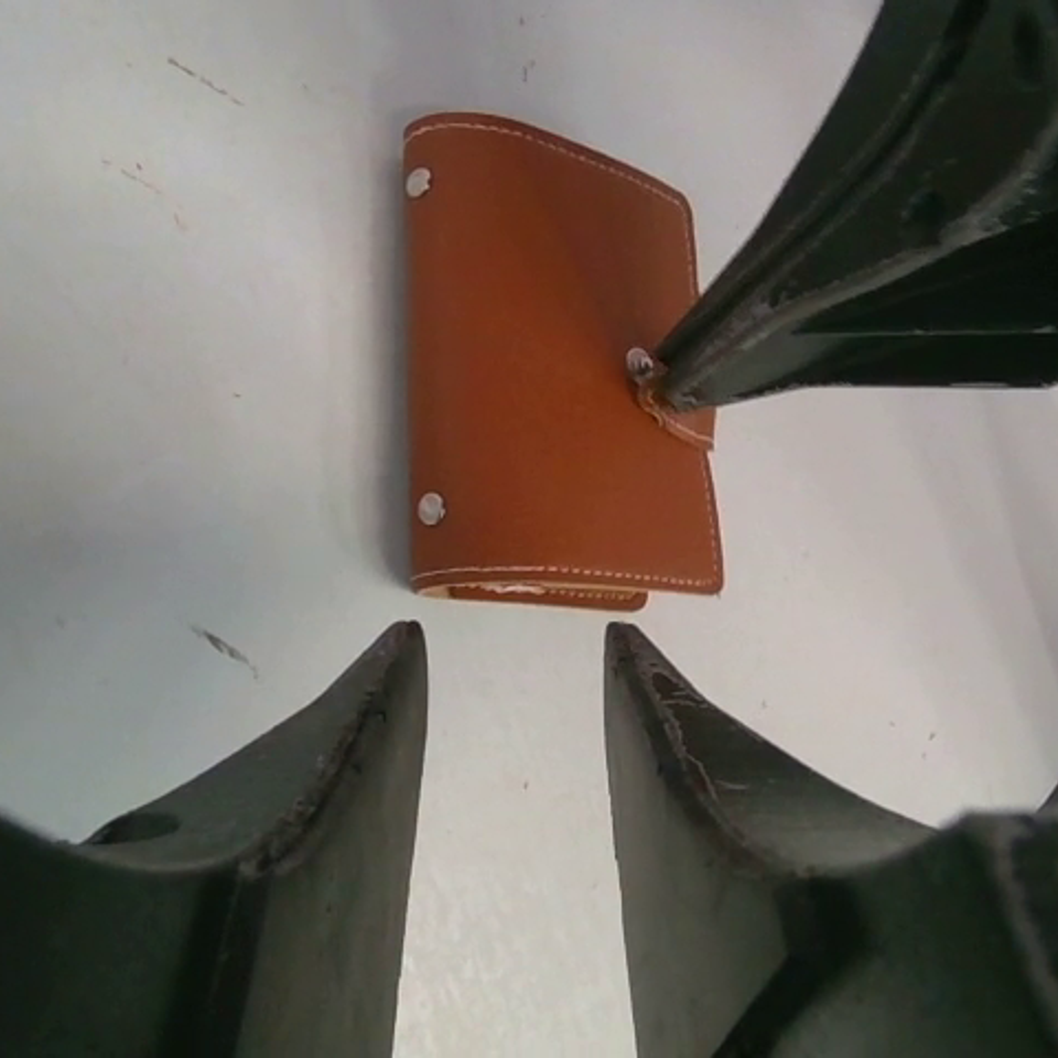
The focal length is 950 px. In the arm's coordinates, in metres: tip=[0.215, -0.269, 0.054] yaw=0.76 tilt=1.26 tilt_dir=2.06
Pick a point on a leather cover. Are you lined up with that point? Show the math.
Leather cover: at (567, 472)
Going straight down, the gripper lands at: (353, 676)
Error right in the picture: about 0.032 m
Error up in the picture: about 0.041 m
Picture right, in the arm's axes = (cos(yaw), sin(yaw)) = (cos(0.76), sin(0.76)) = (0.725, 0.689)
Picture up, in the arm's axes = (-sin(yaw), cos(yaw)) = (-0.689, 0.725)
Move = error right * picture right + error up * picture up = 0.032 * (0.725, 0.689) + 0.041 * (-0.689, 0.725) = (-0.005, 0.052) m
Target = tip + move = (0.215, -0.269) + (-0.005, 0.052) = (0.210, -0.217) m
Distance to move = sqrt((-0.005)^2 + 0.052^2) = 0.052 m
Lined up (within 0.02 m)? 0.052 >= 0.02, so no
